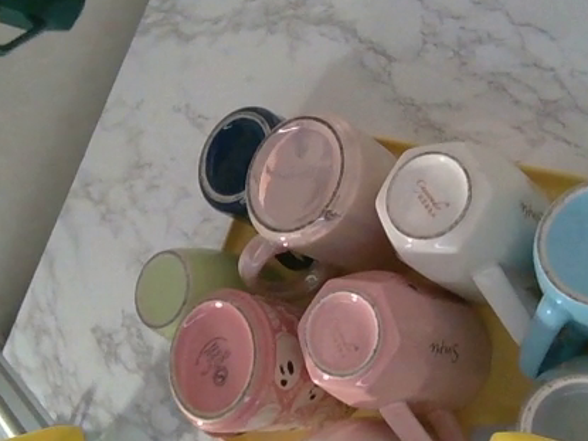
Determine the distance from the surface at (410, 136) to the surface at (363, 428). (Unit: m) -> Roughly 0.223 m.
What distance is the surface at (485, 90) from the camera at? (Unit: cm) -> It's 40.3 cm away.
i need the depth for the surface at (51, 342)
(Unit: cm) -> The camera is 65.1 cm from the surface at (51, 342).
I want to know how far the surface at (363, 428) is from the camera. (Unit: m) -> I'd estimate 0.310 m.
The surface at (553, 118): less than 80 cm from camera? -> yes
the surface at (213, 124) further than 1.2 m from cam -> no
